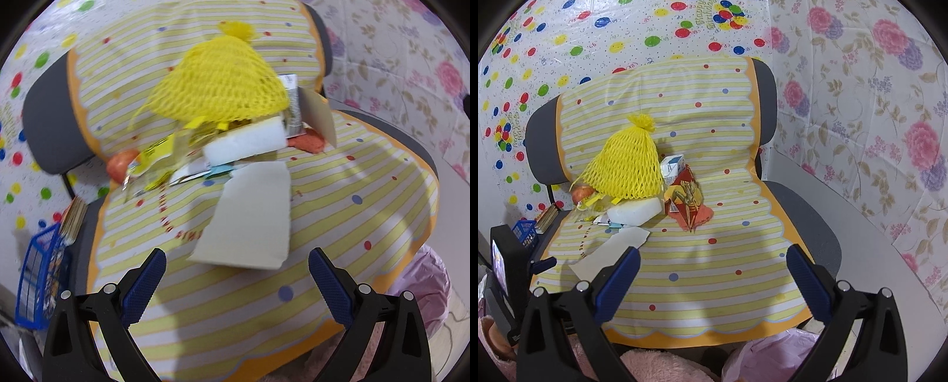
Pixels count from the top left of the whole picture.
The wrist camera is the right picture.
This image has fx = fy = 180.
- the point at (x=756, y=297) camera distance: 224 millimetres
- larger camera distance the paper located at (x=613, y=249) or the point at (x=815, y=295): the paper located at (x=613, y=249)
- depth of the red snack packet located at (x=683, y=194): 310 millimetres
